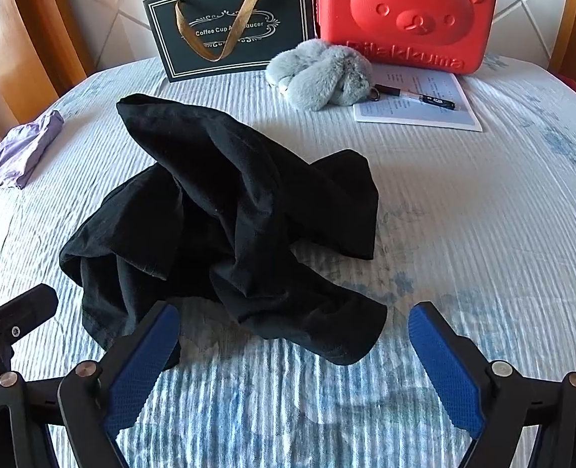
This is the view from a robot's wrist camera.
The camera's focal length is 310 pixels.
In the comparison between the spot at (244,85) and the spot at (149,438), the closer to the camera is the spot at (149,438).
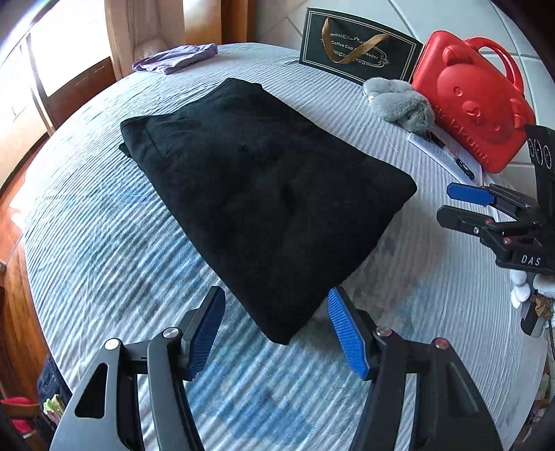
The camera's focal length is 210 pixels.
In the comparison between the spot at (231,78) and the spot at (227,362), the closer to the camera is the spot at (227,362).
